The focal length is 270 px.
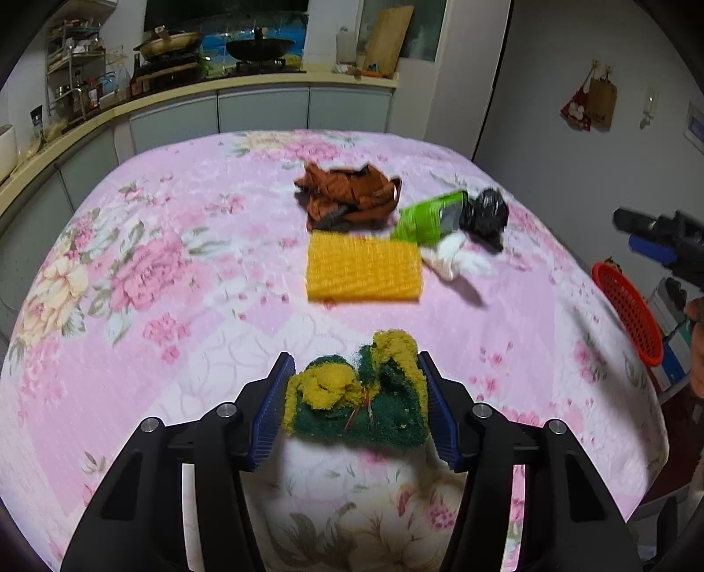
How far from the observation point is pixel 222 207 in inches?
9.18

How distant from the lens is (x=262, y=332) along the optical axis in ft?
0.50

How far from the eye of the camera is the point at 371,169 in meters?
0.20

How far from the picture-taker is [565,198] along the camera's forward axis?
58.39 inches

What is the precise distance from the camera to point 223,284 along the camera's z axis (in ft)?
0.56

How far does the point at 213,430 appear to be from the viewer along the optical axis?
6.3 cm

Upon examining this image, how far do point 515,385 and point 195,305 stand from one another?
0.21 metres

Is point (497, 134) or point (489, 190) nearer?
point (489, 190)

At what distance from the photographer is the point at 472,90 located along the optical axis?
0.79 meters

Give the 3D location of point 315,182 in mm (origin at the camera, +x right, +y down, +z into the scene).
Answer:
(-30, -91, 213)

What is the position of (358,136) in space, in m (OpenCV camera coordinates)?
(0.012, -0.266, 0.411)

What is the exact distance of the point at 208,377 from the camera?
0.417ft

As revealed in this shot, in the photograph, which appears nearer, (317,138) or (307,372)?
(307,372)

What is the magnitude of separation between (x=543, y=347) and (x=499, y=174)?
243.9cm

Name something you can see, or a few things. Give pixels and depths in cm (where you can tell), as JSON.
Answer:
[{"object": "brown wrapper", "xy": [348, 194], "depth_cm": 20.5}, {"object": "yellow foam net", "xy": [363, 273]}, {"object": "green packet", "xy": [429, 218], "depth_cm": 18.9}, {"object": "pink floral tablecloth", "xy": [176, 308], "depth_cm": 15.2}, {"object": "kitchen counter", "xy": [176, 93], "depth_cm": 62.4}]

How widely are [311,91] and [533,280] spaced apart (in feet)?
3.47

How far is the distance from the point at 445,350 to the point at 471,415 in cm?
9.2

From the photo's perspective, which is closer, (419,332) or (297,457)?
(297,457)
